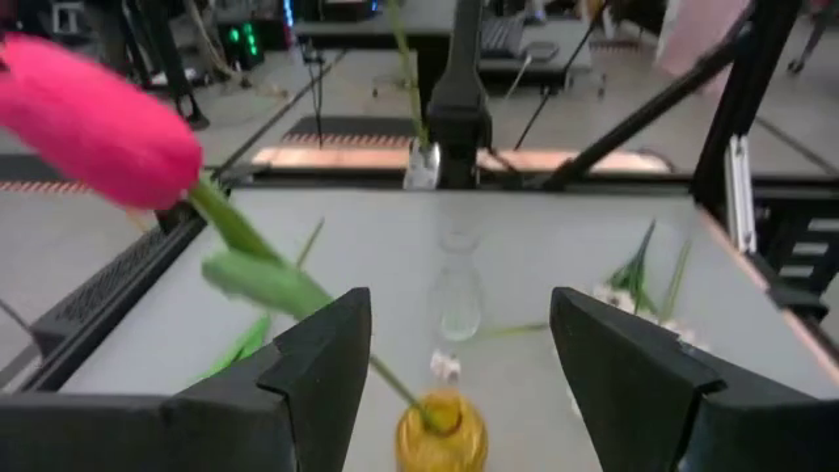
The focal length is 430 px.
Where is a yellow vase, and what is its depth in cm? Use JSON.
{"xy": [450, 451], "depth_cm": 24.9}
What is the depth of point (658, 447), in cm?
6.8
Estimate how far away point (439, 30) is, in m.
1.039
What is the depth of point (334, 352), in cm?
7.8
